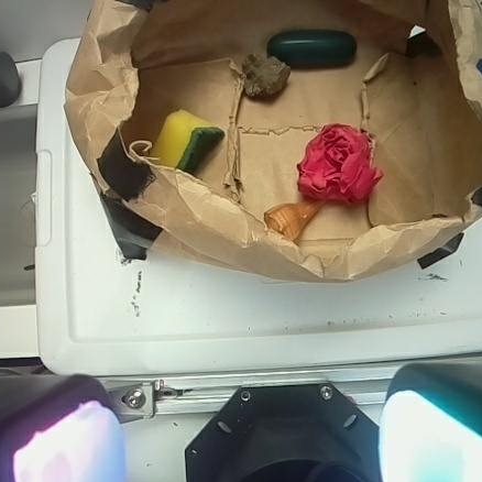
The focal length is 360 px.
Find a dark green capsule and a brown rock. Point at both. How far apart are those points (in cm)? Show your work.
Dark green capsule: at (303, 48), depth ≈ 28.3 cm
Brown rock: at (266, 72), depth ≈ 27.2 cm
Offset across the image ≈ 4.0 cm
Depth offset = 28.3 - 27.2 = 1.1 cm
Total distance = sqrt(offset across the image^2 + depth offset^2) = sqrt(4.0^2 + 1.1^2) = 4.1 cm
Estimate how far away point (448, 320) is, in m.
0.276
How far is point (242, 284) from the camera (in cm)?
28.5
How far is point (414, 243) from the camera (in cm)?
16.8
